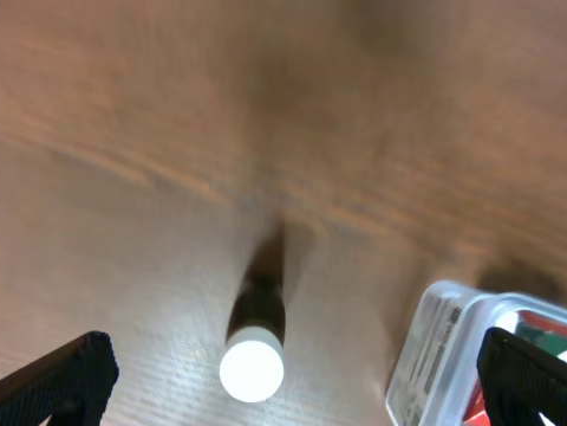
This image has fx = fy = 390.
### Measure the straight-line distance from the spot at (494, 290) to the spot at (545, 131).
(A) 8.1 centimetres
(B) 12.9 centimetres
B

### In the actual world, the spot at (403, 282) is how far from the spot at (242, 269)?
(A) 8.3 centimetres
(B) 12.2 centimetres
B

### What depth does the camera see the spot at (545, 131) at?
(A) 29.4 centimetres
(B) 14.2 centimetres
A

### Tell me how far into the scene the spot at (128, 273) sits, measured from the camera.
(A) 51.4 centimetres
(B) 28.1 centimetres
B

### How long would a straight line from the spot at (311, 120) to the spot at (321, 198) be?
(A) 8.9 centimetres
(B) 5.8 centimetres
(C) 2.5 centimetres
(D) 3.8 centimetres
B

